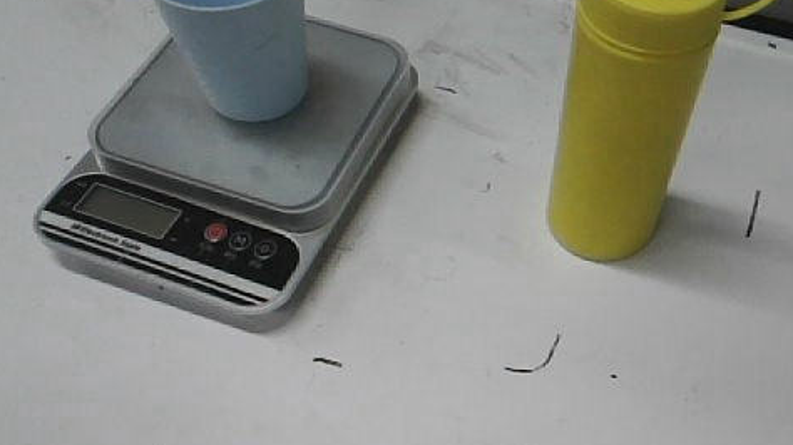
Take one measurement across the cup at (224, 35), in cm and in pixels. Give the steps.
Physical size ≈ 6.4 cm
Endpoints: (173, 35), (305, 35)
Size in pixels = 305 - 173 = 132 px
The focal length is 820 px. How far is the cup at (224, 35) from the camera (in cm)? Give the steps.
Depth = focal length × physical size / size in pixels = 820 × 6.4 / 132 = 39.8 cm
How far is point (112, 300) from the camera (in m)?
0.437
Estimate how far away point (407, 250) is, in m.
0.464
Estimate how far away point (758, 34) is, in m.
0.579
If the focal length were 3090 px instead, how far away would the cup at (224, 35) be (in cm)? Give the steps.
Depth = focal length × physical size / size in pixels = 3090 × 6.4 / 132 = 149.8 cm
